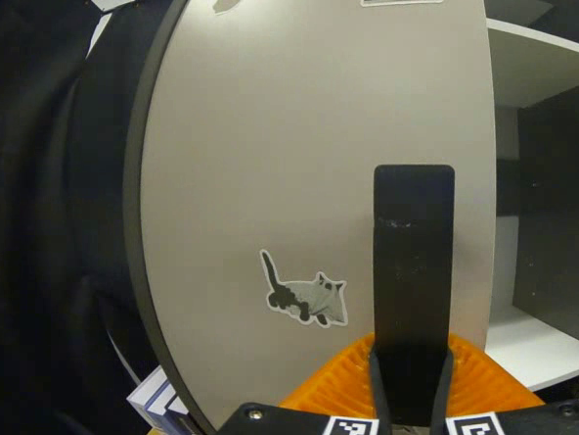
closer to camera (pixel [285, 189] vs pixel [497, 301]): Pixel [285, 189].
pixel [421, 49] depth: 6.1 inches.
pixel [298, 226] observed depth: 7.3 inches.
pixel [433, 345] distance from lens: 4.5 inches.
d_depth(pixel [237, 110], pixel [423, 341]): 2.9 inches.
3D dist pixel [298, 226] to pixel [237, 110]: 3.6 inches.
